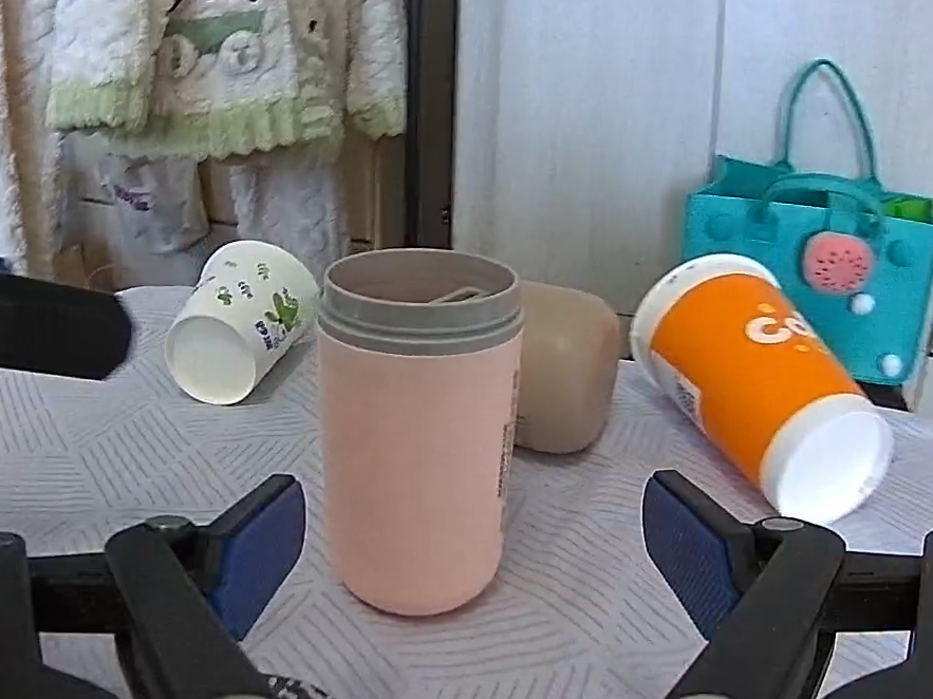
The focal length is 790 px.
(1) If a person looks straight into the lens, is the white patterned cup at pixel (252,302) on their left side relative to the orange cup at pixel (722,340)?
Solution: no
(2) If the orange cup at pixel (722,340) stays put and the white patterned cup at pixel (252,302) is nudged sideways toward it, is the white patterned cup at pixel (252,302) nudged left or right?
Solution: right
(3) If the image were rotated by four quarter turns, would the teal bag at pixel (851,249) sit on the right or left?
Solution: right
